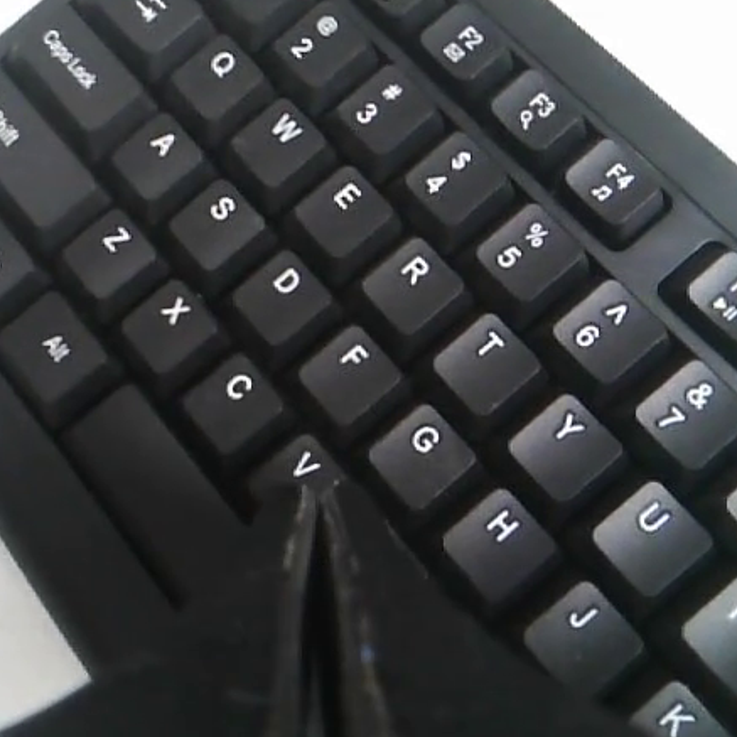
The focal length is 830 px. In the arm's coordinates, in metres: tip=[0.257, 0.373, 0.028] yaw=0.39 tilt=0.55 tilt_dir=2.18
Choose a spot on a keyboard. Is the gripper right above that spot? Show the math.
Keyboard: pixel (208, 247)
Going straight down, the gripper lands at: (327, 580)
Gap right in the image ≈ -0.023 m
Gap up in the image ≈ 0.059 m
Image right, in the arm's axes = (cos(yaw), sin(yaw)) = (cos(0.39), sin(0.39)) = (0.925, 0.380)
Image up, in the arm's axes = (-sin(yaw), cos(yaw)) = (-0.380, 0.925)
Move = gap right × image right + gap up × image up = -0.023 × (0.925, 0.380) + 0.059 × (-0.380, 0.925) = (-0.044, 0.046) m
New position = tip + move = (0.257, 0.373) + (-0.044, 0.046) = (0.213, 0.419) m
Distance to move = √((-0.044)² + 0.046²) = 0.064 m
Lined up (within 0.02 m)? 0.064 ≥ 0.02, so no
